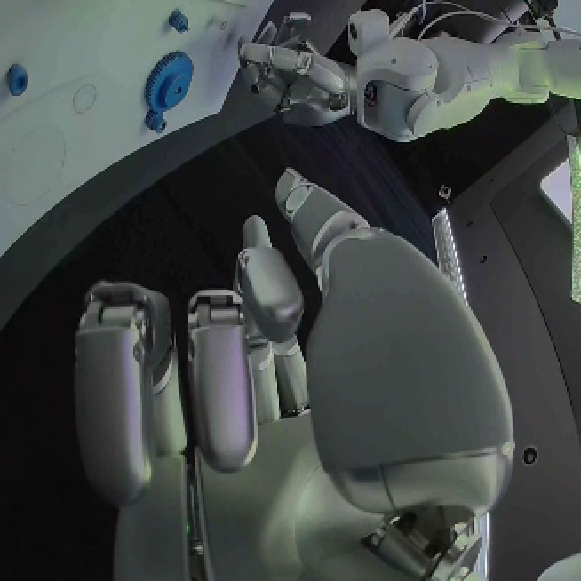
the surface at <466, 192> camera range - 227.9 centimetres
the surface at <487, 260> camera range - 164.4 centimetres
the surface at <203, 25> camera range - 19.3 centimetres
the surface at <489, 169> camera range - 204.7 centimetres
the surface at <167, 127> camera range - 28.4 centimetres
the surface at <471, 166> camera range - 212.6 centimetres
